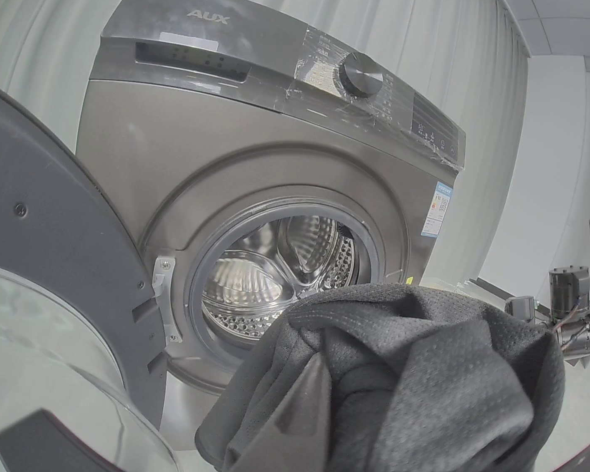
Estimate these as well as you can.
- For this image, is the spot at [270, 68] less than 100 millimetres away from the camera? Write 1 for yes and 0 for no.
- 0
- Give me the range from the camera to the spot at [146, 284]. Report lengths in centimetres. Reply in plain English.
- Looking through the camera, the spot at [146, 284] is about 19.6 centimetres away.
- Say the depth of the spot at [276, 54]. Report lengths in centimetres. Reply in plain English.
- In this image, the depth of the spot at [276, 54] is roughly 19.4 centimetres.
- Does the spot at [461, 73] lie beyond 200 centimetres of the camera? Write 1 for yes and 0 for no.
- 0
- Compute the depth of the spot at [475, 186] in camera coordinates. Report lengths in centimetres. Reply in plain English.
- The camera is separated from the spot at [475, 186] by 130.8 centimetres.
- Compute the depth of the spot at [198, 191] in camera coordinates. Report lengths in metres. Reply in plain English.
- The depth of the spot at [198, 191] is 0.238 metres.
